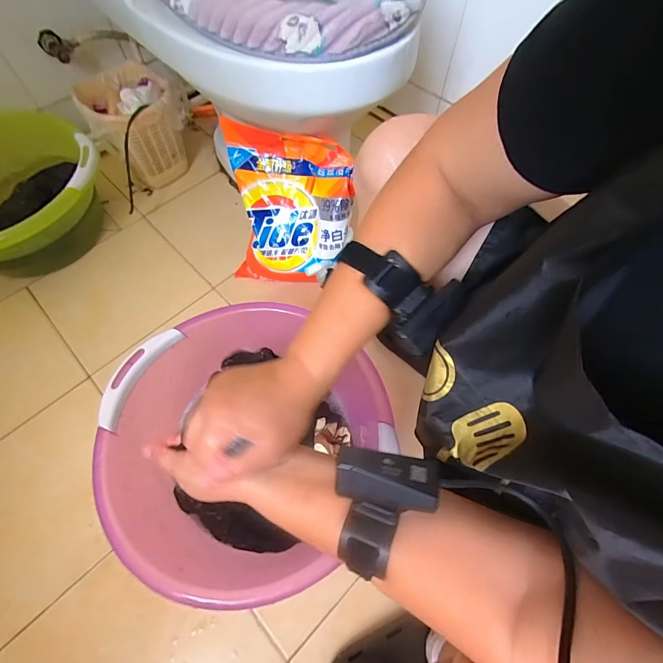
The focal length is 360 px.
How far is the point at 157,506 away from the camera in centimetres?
50.2

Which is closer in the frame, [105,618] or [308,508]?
[308,508]

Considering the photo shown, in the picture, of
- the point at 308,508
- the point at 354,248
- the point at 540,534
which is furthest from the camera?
the point at 354,248

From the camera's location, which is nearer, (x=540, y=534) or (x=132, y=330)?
(x=540, y=534)

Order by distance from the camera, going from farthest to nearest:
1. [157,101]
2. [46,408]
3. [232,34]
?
[157,101] > [46,408] > [232,34]

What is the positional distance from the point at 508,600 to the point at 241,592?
311mm

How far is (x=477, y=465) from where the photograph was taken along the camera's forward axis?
0.25 meters

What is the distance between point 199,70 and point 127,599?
82.0 centimetres

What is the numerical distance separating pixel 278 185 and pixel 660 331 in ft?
2.20

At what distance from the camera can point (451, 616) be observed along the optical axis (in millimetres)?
221

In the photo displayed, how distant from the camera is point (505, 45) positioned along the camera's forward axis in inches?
35.14

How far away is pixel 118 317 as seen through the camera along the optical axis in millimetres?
775

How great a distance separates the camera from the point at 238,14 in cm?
51.7

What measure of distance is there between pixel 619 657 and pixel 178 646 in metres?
0.59

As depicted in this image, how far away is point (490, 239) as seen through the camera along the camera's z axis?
1.140 feet

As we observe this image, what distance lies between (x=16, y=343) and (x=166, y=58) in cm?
64.3

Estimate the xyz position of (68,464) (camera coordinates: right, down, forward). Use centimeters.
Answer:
(-47.3, 23.9, 64.9)

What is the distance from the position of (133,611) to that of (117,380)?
348 mm

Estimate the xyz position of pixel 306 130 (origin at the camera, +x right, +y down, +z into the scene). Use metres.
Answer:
(-0.043, -0.351, 0.631)

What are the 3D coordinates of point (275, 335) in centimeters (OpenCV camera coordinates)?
(-9.8, 0.7, 62.6)

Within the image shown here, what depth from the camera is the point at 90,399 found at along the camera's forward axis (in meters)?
0.70

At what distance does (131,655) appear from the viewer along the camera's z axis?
0.51 meters

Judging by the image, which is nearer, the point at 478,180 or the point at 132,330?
the point at 478,180
